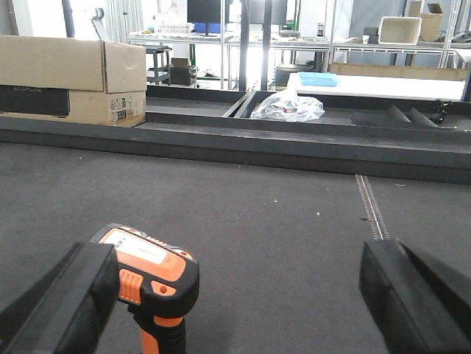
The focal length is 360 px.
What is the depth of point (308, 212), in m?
0.743
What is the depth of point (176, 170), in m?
0.911
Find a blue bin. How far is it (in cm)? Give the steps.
Pixel: (310, 79)
Edge pixels: (299, 78), (338, 80)
Size in pixels = √((338 - 299)² + (80 - 78)²) = 39 px
Actual size ≈ 22.6 cm
Distance from the camera = focal length × actual size / size in pixels = 360 × 22.6 / 39 = 208.6 cm
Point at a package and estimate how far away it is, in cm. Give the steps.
Pixel: (72, 80)
Edge pixels: (69, 120), (75, 39)
Size in pixels = √((75 - 69)² + (120 - 39)²) = 81 px
Actual size ≈ 21.9 cm
Distance from the camera = focal length × actual size / size in pixels = 360 × 21.9 / 81 = 97.3 cm
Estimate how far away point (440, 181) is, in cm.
87.6
